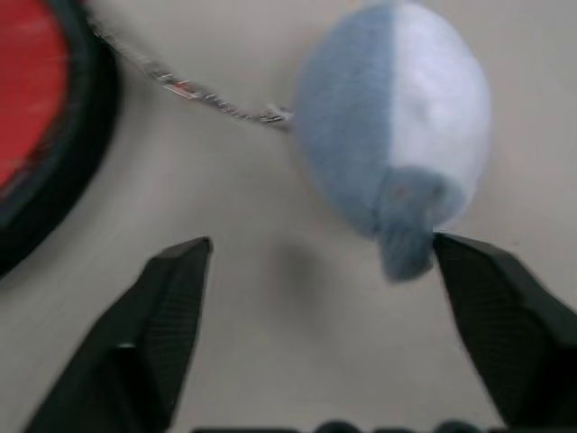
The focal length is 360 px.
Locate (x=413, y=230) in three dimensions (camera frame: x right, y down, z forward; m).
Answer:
(0.036, 0.004, 0.097)

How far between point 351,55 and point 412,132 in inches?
1.35

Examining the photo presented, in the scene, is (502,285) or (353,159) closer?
(502,285)

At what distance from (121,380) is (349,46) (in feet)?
0.356

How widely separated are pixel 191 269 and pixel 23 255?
0.087m

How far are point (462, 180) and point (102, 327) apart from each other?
9.7 centimetres

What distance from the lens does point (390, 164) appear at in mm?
93

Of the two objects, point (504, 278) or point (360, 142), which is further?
point (360, 142)

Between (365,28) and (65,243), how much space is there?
0.133 m

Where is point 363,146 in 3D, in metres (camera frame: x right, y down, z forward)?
(0.023, -0.020, 0.100)

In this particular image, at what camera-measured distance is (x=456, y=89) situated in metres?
0.107

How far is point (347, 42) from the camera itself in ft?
0.373

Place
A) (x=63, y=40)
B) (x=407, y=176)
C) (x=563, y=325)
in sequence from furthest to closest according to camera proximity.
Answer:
(x=63, y=40)
(x=407, y=176)
(x=563, y=325)

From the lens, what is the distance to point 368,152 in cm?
9.8

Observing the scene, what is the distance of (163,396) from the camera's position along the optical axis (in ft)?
0.221

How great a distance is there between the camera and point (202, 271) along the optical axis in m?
0.095

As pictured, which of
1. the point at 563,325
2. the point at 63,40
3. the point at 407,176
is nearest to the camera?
the point at 563,325

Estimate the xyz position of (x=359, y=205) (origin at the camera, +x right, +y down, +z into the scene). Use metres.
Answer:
(0.022, -0.003, 0.101)

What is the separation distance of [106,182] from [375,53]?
11.3cm

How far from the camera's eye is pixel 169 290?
0.236ft

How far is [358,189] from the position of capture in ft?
0.328

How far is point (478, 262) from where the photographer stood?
79 millimetres

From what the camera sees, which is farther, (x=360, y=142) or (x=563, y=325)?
(x=360, y=142)
